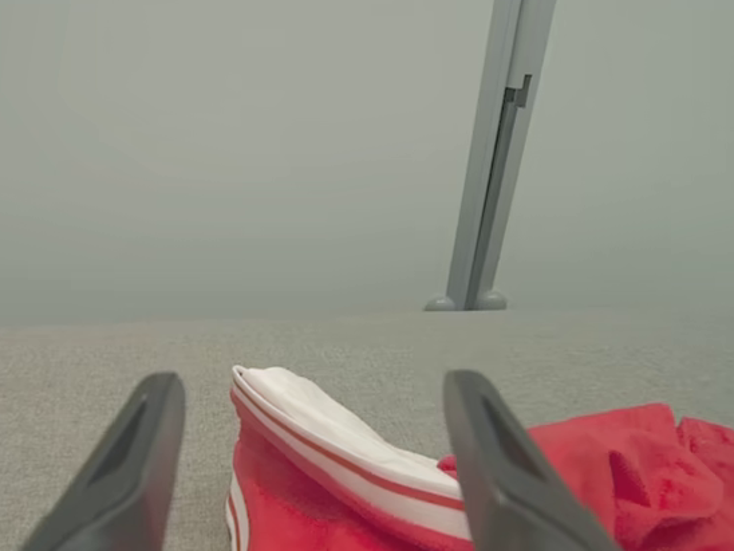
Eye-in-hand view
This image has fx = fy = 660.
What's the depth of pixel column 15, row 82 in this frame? Approximately 0.636 meters.
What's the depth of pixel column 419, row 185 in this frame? Approximately 0.773 meters.
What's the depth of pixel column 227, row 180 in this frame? Approximately 0.720 meters.
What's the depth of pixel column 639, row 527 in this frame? Approximately 0.195 meters.
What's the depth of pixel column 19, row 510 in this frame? Approximately 0.273 meters.
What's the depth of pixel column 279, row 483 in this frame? Approximately 0.253 meters.
